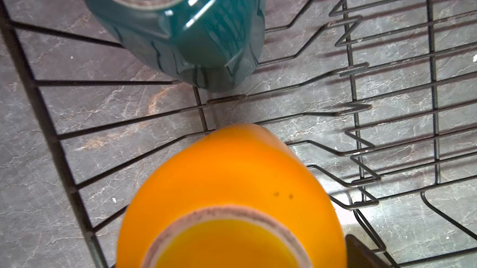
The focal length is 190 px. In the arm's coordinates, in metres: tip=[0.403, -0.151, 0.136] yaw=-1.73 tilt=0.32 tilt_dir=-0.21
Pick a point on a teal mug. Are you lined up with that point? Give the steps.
Teal mug: at (187, 22)
Going straight down, the gripper lands at: (248, 169)
Error right in the picture: about -0.022 m
Error up in the picture: about 0.091 m
Picture right, in the arm's axes = (cos(yaw), sin(yaw)) = (cos(-1.73), sin(-1.73)) = (-0.159, -0.987)
Picture up, in the arm's axes = (-sin(yaw), cos(yaw)) = (0.987, -0.159)
Move = error right * picture right + error up * picture up = -0.022 * (-0.159, -0.987) + 0.091 * (0.987, -0.159) = (0.093, 0.007) m
New position = tip + move = (0.403, -0.151) + (0.093, 0.007) = (0.496, -0.144) m
Length of the move = sqrt(0.093^2 + 0.007^2) = 0.093 m
Lined up (within 0.02 m)? 0.093 >= 0.02, so no
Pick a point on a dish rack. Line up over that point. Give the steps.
Dish rack: at (343, 13)
Going straight down, the gripper lands at: (248, 169)
Error right in the picture: about 0.097 m
Error up in the picture: about 0.154 m
Picture right, in the arm's axes = (cos(yaw), sin(yaw)) = (cos(-1.73), sin(-1.73)) = (-0.159, -0.987)
Picture up, in the arm's axes = (-sin(yaw), cos(yaw)) = (0.987, -0.159)
Move = error right * picture right + error up * picture up = 0.097 * (-0.159, -0.987) + 0.154 * (0.987, -0.159) = (0.137, -0.120) m
New position = tip + move = (0.403, -0.151) + (0.137, -0.120) = (0.540, -0.271) m
Length of the move = sqrt(0.137^2 + (-0.120)^2) = 0.182 m
Lined up already (within 0.02 m)? 0.182 >= 0.02, so no
